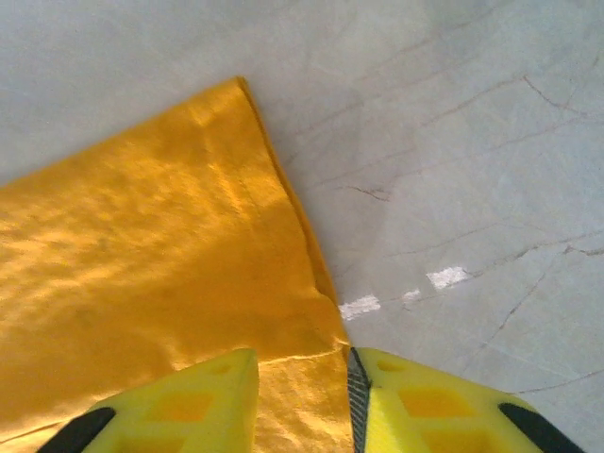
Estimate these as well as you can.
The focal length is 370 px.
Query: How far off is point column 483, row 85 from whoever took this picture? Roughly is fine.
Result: Depth: 13 centimetres.
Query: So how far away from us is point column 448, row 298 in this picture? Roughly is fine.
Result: That's 16 centimetres.
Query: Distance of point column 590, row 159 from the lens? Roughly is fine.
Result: Close to 14 centimetres.
